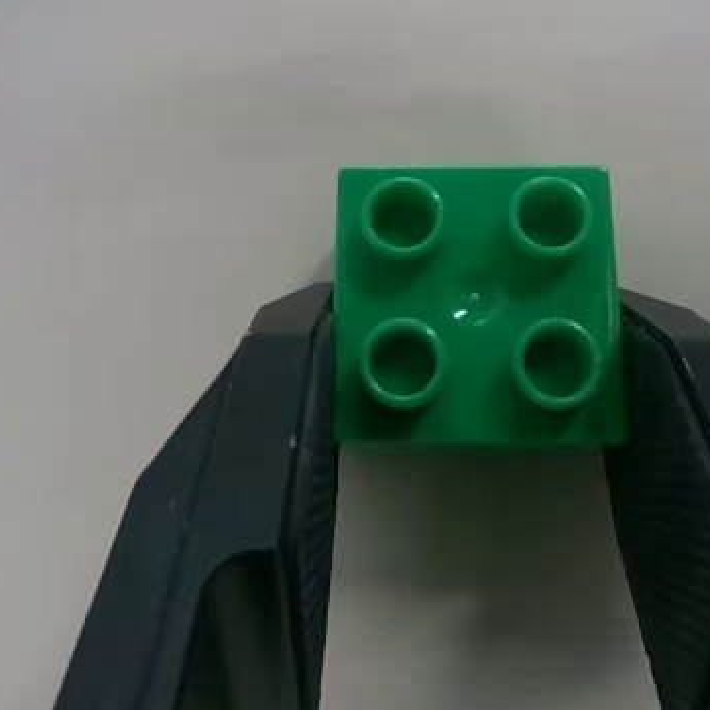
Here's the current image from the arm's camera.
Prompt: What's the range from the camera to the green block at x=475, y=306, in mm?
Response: around 88 millimetres

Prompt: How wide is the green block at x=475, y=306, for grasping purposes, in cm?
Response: around 3.1 centimetres

